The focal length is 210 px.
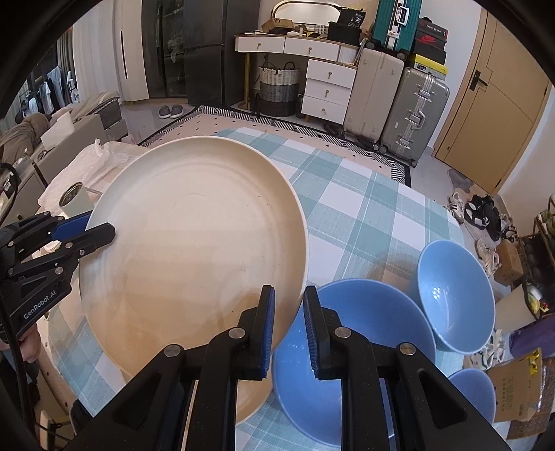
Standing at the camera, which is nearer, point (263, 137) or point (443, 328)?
point (443, 328)

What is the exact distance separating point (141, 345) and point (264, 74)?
2080 mm

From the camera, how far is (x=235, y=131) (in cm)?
59.4

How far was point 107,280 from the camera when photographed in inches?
4.88

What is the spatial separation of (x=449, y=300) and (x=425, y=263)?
0.375ft

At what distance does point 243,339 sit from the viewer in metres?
0.071

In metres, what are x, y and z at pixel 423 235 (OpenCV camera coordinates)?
(0.308, -0.011, 0.415)

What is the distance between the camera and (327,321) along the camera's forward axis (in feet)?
0.277

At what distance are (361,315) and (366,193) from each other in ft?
1.022

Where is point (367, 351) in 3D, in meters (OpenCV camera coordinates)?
(0.027, 0.038, 0.062)

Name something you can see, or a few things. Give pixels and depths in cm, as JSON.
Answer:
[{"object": "large cream plate", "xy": [194, 250], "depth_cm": 15.7}]

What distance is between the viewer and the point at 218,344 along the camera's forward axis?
0.067 m

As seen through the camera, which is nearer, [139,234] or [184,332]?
[184,332]

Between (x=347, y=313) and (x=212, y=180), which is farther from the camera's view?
(x=347, y=313)

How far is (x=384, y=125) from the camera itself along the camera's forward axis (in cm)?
146.9

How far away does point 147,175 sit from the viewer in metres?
0.149

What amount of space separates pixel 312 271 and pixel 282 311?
213 mm

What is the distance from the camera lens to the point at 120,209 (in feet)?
0.448
